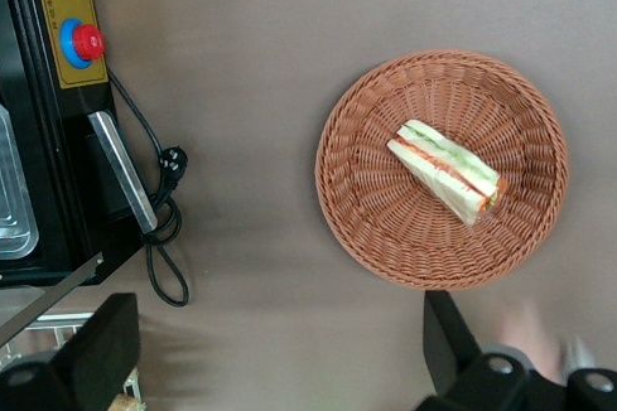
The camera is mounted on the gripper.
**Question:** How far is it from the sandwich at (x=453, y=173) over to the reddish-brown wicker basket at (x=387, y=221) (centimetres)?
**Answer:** The distance is about 13.7 centimetres.

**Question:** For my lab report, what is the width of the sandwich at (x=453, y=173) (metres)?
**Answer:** Best guess: 0.061 metres.

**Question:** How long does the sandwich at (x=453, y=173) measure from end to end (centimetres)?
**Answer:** 14.0 centimetres or so.

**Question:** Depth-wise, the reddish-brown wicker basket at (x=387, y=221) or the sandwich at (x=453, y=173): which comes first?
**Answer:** The sandwich is nearer.

